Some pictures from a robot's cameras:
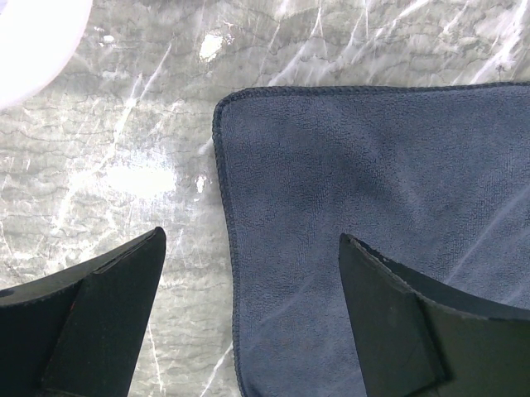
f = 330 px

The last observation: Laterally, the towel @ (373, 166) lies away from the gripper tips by seventy-one millimetres right.
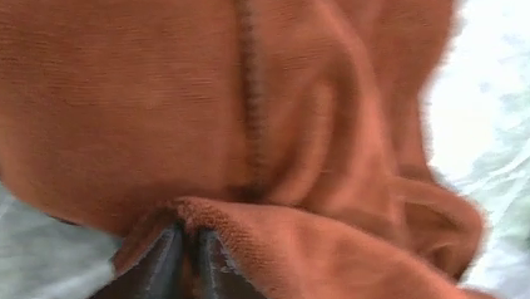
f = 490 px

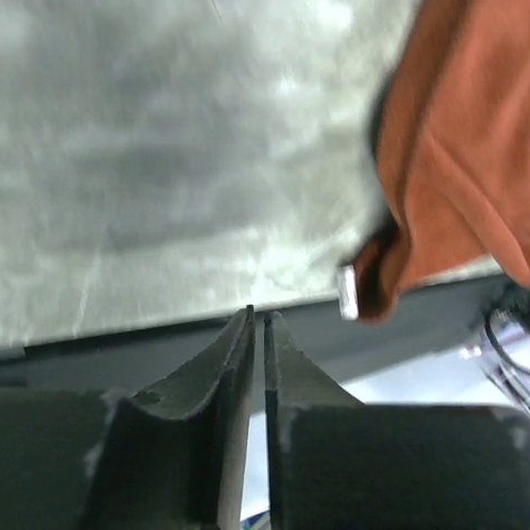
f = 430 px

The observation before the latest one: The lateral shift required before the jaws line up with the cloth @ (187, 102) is two millimetres left.
